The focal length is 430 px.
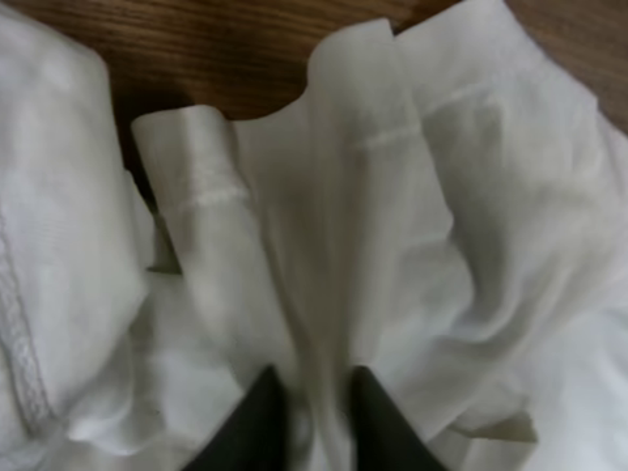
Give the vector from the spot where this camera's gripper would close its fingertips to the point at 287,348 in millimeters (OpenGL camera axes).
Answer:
(-7, 7, -6)

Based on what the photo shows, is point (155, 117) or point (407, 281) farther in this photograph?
point (407, 281)

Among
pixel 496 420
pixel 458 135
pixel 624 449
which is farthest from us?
pixel 624 449

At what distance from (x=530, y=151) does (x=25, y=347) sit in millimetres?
125

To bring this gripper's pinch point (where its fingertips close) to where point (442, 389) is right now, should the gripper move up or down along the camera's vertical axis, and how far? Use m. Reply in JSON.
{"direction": "down", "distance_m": 0.019}

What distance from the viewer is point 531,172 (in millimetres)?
122

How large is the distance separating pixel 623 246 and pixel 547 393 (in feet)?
0.27

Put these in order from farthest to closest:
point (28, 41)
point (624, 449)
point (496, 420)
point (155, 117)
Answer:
point (624, 449), point (496, 420), point (155, 117), point (28, 41)

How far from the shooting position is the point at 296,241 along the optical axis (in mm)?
111

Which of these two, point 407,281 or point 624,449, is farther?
point 624,449

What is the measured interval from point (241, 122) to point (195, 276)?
0.04 metres

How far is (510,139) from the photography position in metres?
0.12

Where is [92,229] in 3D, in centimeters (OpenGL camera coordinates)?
(-3.2, 0.1, -6.3)

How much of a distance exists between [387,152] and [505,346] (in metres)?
0.08

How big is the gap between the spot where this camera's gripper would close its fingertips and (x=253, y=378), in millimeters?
16

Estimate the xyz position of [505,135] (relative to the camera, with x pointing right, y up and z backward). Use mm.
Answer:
(53, 28, -117)

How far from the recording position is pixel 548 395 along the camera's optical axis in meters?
0.19

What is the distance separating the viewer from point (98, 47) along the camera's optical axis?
90 mm

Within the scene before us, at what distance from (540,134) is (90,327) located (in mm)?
121

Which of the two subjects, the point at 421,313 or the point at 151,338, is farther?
the point at 421,313

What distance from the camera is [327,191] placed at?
0.11m

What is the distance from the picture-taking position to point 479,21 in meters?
0.11

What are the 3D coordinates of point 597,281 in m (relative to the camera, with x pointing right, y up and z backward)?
(0.098, -0.016, -0.143)

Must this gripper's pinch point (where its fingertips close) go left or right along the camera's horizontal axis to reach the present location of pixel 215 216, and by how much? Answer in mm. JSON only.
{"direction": "left", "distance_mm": 23}

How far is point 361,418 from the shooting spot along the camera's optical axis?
0.246ft

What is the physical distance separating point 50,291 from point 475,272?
0.11 meters

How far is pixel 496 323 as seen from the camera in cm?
13.4
